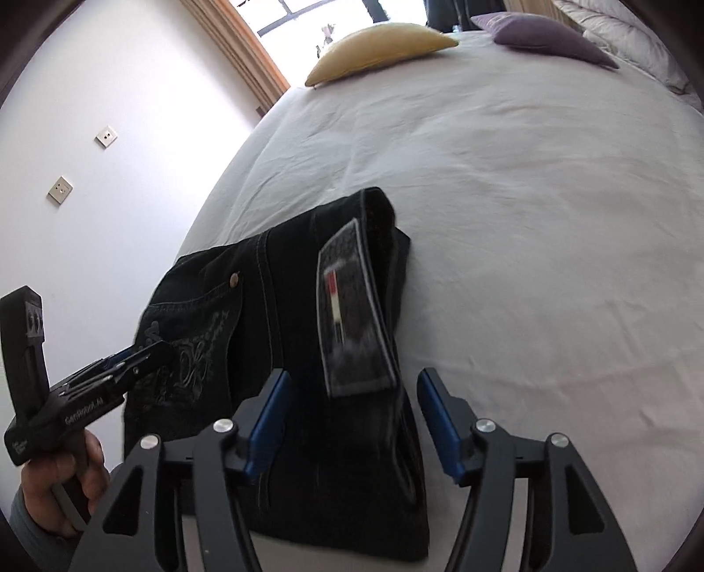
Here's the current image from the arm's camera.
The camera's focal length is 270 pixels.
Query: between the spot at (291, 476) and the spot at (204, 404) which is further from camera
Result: The spot at (204, 404)
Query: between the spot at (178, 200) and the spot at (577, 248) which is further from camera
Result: The spot at (178, 200)
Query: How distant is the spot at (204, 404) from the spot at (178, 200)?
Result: Approx. 1282 mm
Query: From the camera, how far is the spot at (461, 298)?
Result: Approx. 162 mm
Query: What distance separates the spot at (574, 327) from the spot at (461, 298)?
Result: Approx. 80 mm
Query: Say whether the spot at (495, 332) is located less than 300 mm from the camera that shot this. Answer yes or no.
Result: Yes
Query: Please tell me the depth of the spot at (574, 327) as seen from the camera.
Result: Approx. 122 mm
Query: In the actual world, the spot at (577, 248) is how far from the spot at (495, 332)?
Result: Approx. 97 mm
